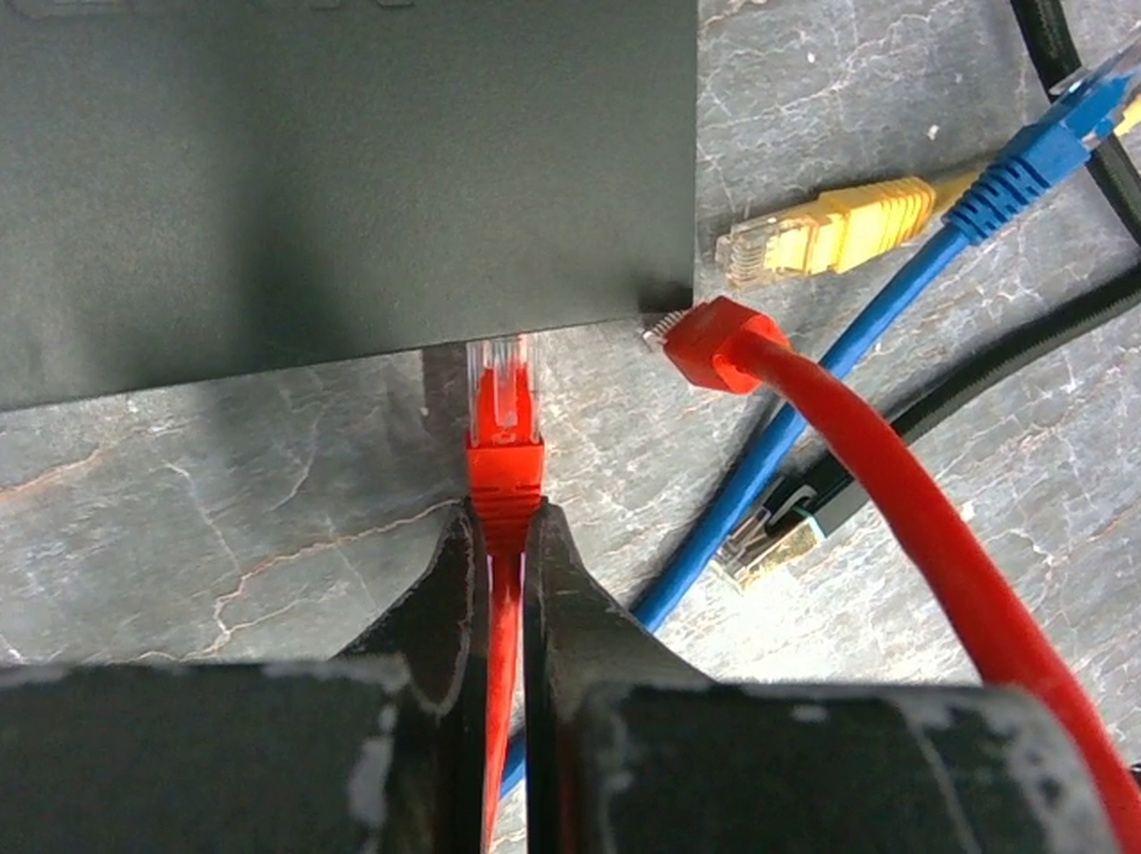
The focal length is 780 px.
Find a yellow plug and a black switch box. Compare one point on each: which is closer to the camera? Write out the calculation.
Yellow plug: pixel (824, 228), depth ≈ 14.1 cm
Black switch box: pixel (199, 174), depth ≈ 10.6 cm
Comparison: 10.6 < 14.1
Closer: black switch box
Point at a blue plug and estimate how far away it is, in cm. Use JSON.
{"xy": [1048, 138], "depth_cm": 13.3}
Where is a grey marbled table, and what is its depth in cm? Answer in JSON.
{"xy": [108, 514], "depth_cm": 13.1}
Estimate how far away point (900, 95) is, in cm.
15.1
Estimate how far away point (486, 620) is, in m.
0.090
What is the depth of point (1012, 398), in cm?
18.9
